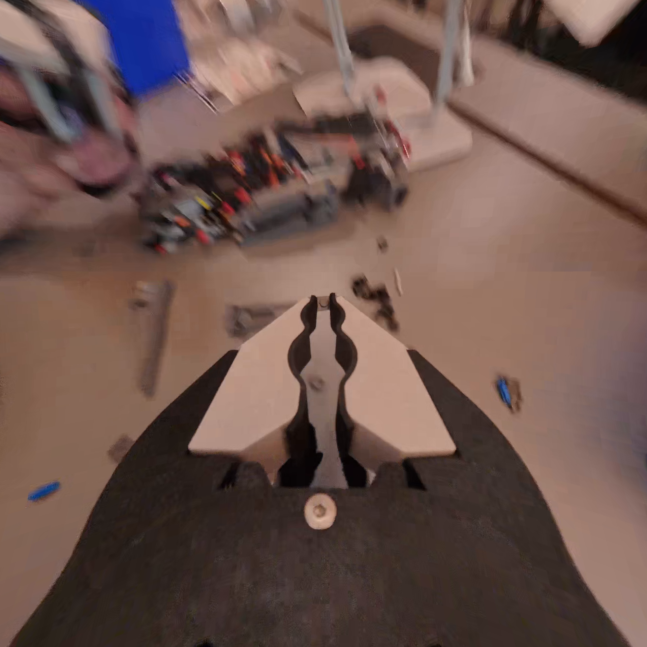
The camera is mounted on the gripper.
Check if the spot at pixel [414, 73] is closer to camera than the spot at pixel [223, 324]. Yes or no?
No
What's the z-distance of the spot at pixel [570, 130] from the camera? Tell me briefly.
Roughly 0.325m.
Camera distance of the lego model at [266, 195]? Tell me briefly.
About 0.241m from the camera.
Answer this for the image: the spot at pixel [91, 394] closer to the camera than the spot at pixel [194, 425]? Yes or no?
No
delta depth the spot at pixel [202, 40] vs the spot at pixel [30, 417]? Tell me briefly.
Roughly 0.270m farther from the camera.
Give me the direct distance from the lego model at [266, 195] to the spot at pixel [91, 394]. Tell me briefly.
Straight line: 0.219m.
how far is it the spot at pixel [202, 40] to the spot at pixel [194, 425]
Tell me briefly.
Roughly 0.695m in a straight line.
